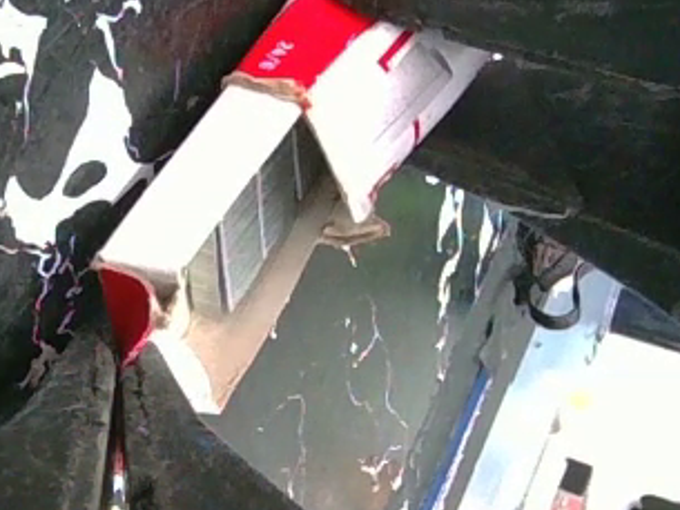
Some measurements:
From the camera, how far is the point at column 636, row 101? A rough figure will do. 0.19 metres
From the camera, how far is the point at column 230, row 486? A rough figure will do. 0.09 metres
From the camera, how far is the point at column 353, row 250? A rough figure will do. 0.25 metres
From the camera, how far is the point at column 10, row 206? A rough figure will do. 0.12 metres
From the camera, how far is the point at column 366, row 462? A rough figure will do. 0.31 metres
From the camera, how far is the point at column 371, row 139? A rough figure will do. 0.17 metres
